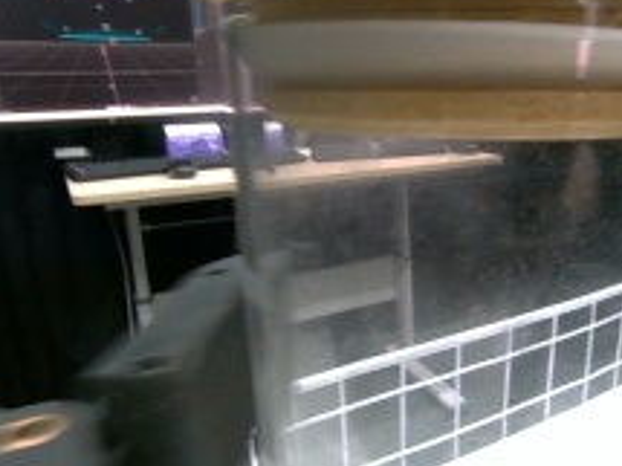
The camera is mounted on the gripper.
How far is the jar at pixel [507, 201] from me, looking through this camera?
[A] 56 millimetres [B] 104 millimetres
-> [A] 56 millimetres
Less than 4000 millimetres between the lens and the spot at pixel [221, 114]?
[A] Yes [B] No
-> [A] Yes
Depth reading at the spot at pixel [221, 293]?
[A] 188 millimetres [B] 44 millimetres [C] 388 millimetres [D] 91 millimetres
-> [D] 91 millimetres
How long would a straight line from the jar at pixel [507, 201] to the spot at pixel [148, 256] be?
[A] 3180 millimetres [B] 1841 millimetres [C] 1065 millimetres [D] 5494 millimetres
-> [B] 1841 millimetres
Tell me the distance from the camera to the spot at pixel [53, 206].
[A] 883 millimetres [B] 1748 millimetres
-> [B] 1748 millimetres
From where this photo was taken, how far away is the spot at pixel [311, 189]?
[A] 63 millimetres [B] 38 millimetres [C] 14 millimetres [D] 23 millimetres
-> [A] 63 millimetres
If I'm looking through this camera, how far away is the spot at pixel [148, 256]?
[A] 1839 millimetres [B] 3278 millimetres
-> [A] 1839 millimetres
camera to the spot at pixel [21, 447] distance pls
[A] 205 millimetres [B] 99 millimetres [C] 69 millimetres [D] 143 millimetres
-> [C] 69 millimetres
